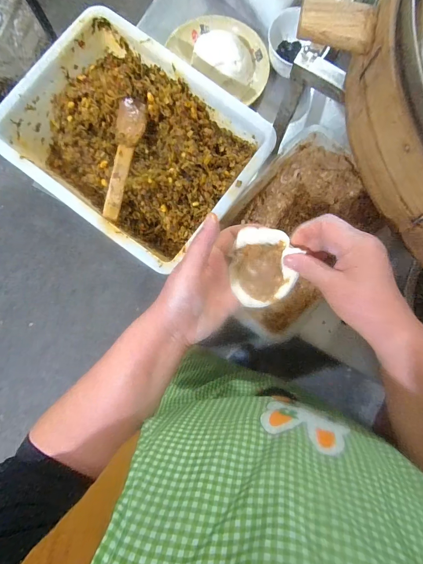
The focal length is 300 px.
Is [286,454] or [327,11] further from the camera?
[327,11]

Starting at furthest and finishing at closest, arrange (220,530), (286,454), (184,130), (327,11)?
(184,130), (327,11), (286,454), (220,530)

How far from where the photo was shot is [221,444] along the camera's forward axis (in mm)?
246

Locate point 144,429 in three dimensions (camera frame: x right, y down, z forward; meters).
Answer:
(-0.061, 0.137, 0.282)

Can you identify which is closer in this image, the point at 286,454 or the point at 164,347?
the point at 286,454

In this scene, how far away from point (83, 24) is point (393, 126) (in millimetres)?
487

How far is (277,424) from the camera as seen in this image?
0.888 feet

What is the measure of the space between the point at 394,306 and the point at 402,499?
0.147m

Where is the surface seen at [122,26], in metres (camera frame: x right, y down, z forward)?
(-0.137, -0.398, 0.470)

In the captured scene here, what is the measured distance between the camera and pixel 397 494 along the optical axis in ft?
0.734

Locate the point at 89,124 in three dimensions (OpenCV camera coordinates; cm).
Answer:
(-18.9, -24.8, 47.6)

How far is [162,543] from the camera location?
18.1 centimetres

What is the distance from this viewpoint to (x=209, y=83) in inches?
18.19

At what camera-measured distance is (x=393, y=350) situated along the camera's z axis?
0.260 meters

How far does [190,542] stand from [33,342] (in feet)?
4.583

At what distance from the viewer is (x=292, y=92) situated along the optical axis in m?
0.403

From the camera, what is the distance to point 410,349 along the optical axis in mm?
251

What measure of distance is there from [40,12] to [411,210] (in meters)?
1.648

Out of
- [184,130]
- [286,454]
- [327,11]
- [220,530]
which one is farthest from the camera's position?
[184,130]

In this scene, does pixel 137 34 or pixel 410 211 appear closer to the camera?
pixel 410 211

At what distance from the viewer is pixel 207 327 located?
0.320 meters

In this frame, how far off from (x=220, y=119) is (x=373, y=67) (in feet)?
0.837

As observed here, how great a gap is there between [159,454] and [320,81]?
443 mm
